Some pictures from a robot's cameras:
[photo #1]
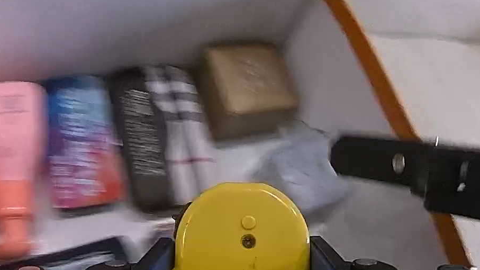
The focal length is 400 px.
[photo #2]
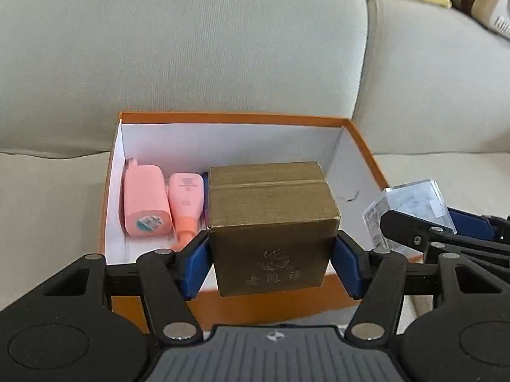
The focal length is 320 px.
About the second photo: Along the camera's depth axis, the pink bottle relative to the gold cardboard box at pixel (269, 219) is farther.
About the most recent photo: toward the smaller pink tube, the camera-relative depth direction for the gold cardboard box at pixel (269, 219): farther
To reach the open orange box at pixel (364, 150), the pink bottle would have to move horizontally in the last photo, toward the right.
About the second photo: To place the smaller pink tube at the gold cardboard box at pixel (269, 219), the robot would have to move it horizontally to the right in the image.
